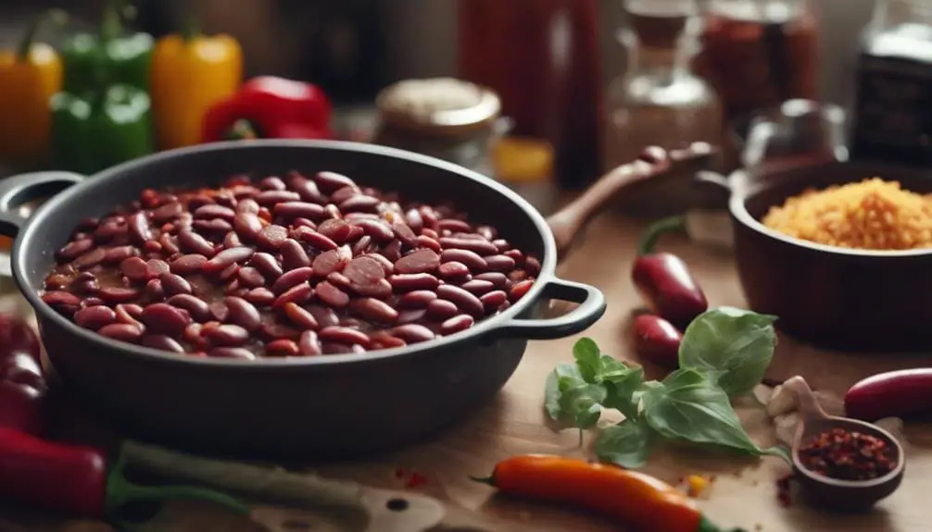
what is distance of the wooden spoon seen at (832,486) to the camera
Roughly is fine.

82cm

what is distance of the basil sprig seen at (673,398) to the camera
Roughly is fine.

86cm

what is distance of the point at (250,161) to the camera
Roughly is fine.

98cm

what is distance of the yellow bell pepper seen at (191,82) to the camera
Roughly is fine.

126cm

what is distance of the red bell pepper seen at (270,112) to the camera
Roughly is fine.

121cm

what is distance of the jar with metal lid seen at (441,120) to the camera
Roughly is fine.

107cm

